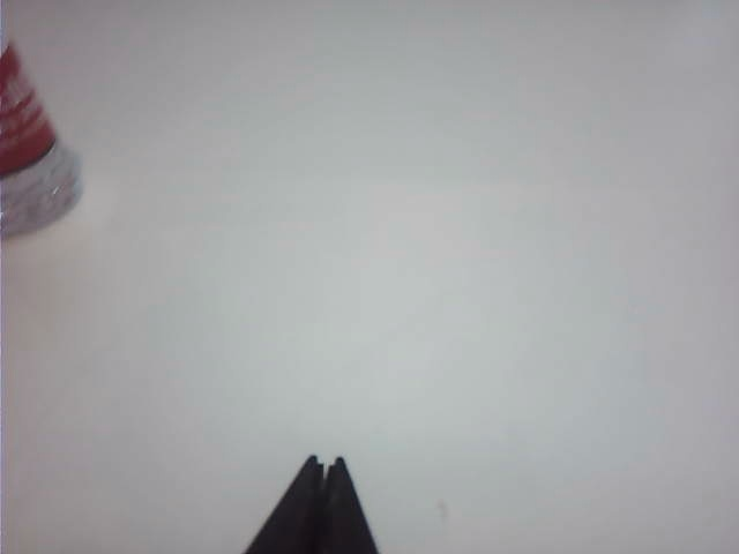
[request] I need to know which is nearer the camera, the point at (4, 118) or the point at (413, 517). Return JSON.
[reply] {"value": "point at (413, 517)"}
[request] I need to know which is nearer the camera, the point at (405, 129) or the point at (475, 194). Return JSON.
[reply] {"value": "point at (475, 194)"}
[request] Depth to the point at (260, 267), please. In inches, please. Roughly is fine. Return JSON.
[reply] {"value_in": 10}
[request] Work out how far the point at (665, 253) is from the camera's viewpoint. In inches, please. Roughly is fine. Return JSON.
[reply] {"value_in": 10}
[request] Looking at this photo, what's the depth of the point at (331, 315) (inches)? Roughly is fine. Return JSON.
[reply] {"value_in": 9}
